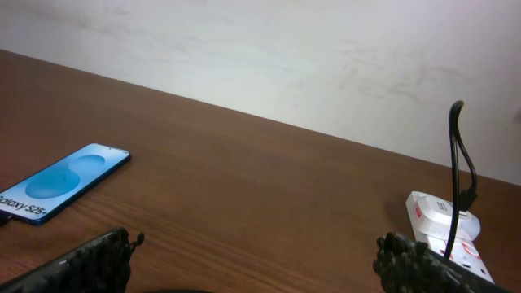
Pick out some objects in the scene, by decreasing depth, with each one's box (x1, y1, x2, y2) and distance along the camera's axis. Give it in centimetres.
white power strip: [406, 191, 493, 283], 32.4 cm
blue smartphone: [0, 143, 131, 225], 30.6 cm

